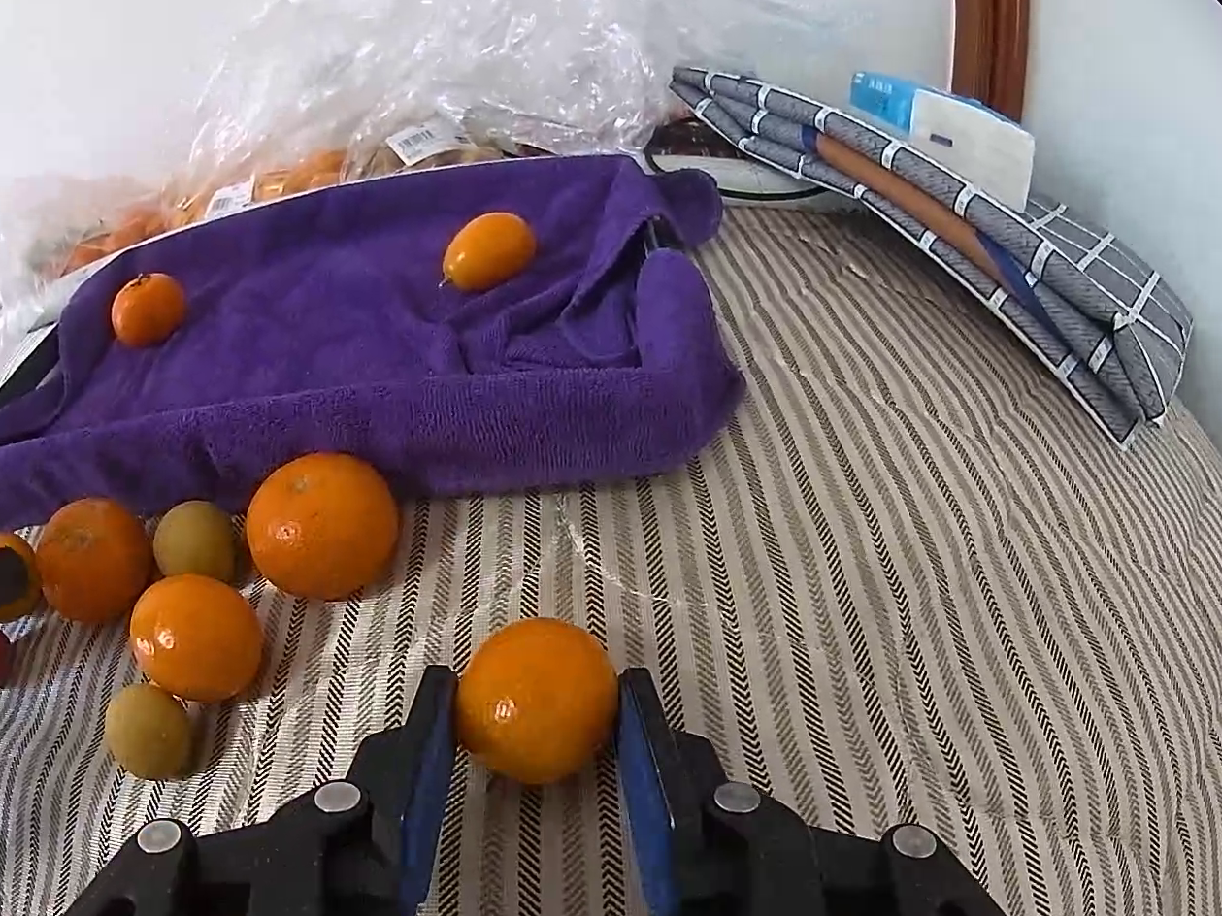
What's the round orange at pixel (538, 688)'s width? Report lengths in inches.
about 1.1 inches

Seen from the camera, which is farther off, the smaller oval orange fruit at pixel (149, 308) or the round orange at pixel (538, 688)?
the smaller oval orange fruit

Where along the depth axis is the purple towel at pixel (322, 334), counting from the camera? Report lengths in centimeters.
about 23.1 centimeters

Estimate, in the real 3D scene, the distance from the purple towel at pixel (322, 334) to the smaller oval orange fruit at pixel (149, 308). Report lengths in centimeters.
about 11.2 centimeters

